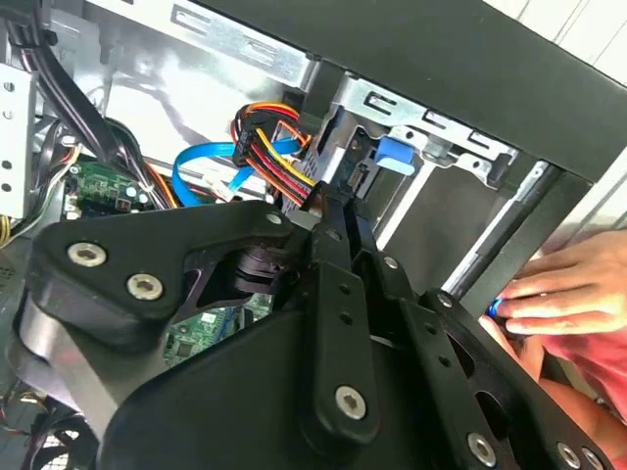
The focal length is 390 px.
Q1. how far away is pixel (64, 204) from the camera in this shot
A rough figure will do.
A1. 307 millimeters

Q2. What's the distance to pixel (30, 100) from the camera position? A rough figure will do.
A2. 135 millimeters

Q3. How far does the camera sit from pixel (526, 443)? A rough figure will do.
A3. 82 millimeters

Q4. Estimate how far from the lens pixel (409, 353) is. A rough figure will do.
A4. 87 millimeters

